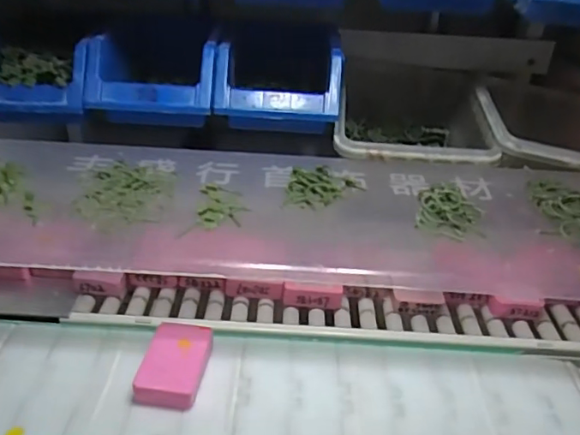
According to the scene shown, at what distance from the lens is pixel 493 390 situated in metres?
0.42

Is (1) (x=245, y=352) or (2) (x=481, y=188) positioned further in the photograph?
(2) (x=481, y=188)

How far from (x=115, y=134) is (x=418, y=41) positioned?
0.43m

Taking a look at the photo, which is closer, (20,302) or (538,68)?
(20,302)

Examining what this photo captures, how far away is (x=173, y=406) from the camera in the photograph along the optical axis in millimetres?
386

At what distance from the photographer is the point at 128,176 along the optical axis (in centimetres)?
46.4

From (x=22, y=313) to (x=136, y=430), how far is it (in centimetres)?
17.8

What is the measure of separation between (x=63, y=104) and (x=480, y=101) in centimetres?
43.0

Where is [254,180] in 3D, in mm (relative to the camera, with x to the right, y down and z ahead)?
(-31, -33, 487)

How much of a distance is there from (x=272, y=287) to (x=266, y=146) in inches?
13.28

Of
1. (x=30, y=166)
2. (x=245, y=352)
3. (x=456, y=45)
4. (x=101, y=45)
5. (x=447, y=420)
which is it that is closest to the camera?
(x=447, y=420)

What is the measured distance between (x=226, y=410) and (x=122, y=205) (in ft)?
0.59

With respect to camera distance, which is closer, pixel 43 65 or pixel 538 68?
pixel 43 65

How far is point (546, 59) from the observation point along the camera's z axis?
0.66 m

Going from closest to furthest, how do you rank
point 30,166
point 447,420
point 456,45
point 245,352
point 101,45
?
point 447,420, point 245,352, point 30,166, point 101,45, point 456,45

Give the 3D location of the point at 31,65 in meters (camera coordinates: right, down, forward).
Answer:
(-0.261, -0.153, 0.548)

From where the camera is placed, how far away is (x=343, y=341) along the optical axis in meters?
0.46

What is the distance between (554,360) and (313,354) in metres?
0.20

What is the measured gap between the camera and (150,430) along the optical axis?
0.37 m

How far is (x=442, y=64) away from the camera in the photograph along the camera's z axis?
2.175 ft

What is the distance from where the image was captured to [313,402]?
1.321ft

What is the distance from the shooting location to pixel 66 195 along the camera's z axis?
0.45 m

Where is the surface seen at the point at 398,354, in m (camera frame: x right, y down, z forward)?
(0.089, 0.113, 0.447)
